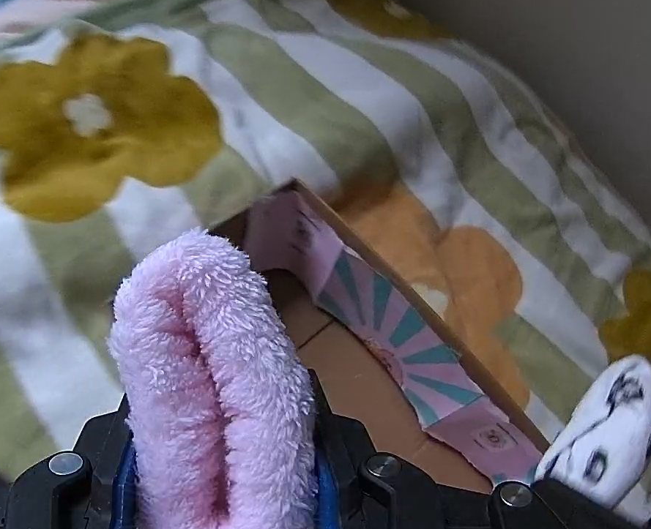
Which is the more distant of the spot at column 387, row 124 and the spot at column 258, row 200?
I'd go with the spot at column 387, row 124.
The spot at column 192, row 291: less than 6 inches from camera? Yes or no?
Yes
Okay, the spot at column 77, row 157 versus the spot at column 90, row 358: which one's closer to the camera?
That's the spot at column 90, row 358.
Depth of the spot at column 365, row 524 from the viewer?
Estimated at 3.1 inches.
